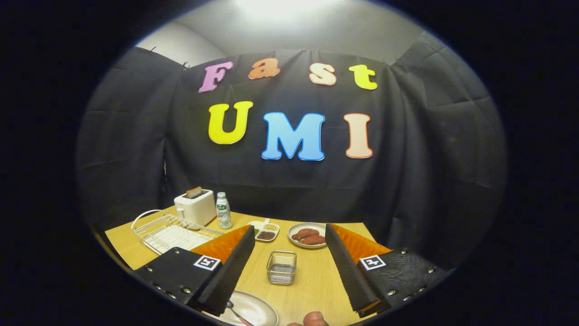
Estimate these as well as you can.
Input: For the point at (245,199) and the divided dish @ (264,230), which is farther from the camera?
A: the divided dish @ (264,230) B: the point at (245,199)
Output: B
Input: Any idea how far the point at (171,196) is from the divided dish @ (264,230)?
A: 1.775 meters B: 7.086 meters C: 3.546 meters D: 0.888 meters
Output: D
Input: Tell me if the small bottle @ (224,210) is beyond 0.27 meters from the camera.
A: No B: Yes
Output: B
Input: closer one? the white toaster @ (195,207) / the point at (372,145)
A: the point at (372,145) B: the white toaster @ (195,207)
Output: B
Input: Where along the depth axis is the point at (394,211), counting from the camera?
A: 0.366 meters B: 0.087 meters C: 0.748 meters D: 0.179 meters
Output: C
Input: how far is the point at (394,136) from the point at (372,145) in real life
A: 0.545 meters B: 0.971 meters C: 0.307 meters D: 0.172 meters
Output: D
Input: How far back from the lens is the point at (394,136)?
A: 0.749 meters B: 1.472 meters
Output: A
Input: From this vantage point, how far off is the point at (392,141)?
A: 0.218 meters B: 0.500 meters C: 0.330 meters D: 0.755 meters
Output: D
